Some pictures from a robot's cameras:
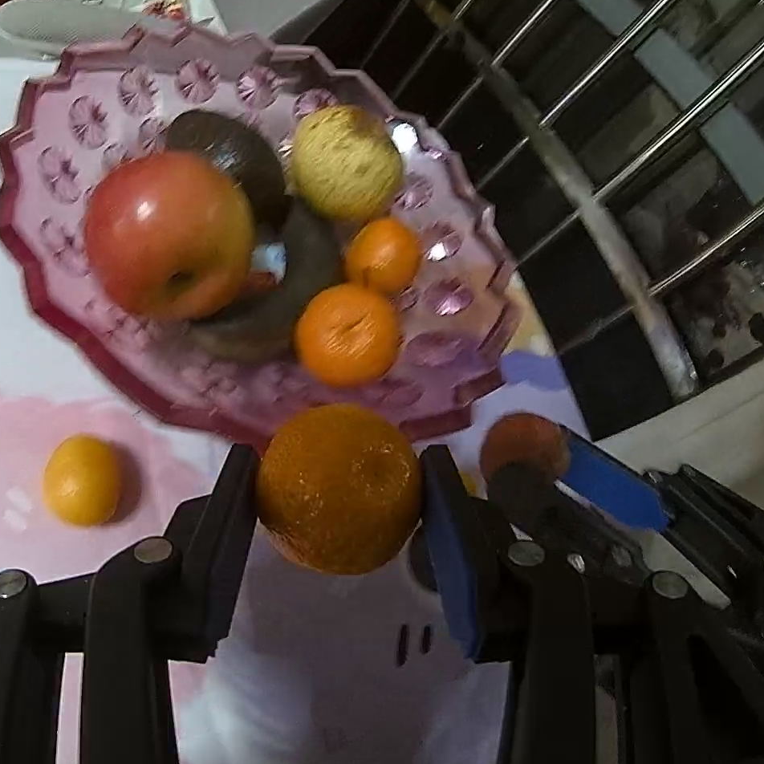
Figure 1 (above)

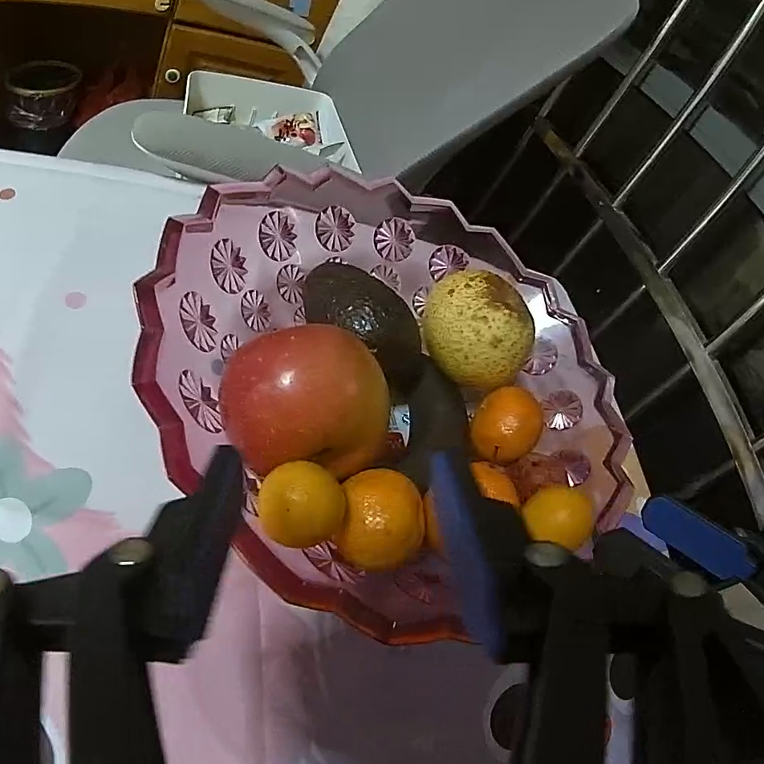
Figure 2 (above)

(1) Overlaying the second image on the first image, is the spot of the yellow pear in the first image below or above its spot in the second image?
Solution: above
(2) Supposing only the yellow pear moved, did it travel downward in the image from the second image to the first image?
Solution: no
